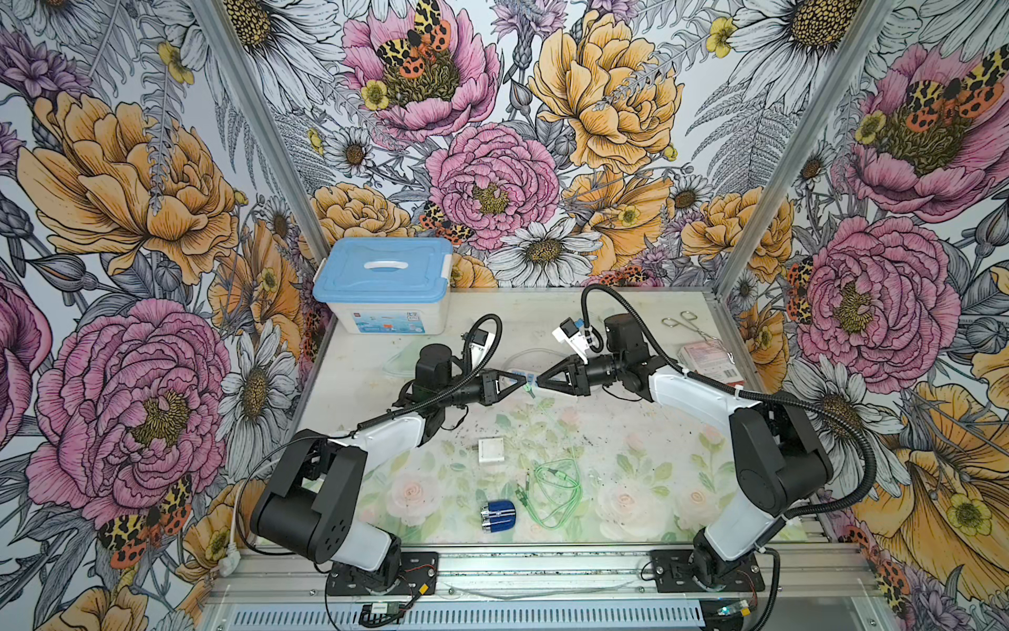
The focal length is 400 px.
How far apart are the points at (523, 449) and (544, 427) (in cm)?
7.4
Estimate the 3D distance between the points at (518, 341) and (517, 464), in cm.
35.1
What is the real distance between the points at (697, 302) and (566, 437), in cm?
62.4
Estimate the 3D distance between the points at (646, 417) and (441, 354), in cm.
54.6
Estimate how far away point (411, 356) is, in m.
1.09
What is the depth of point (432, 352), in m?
0.71
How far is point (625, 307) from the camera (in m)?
0.63
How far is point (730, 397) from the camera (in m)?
0.54
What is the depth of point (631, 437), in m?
0.94
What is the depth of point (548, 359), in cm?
107.2
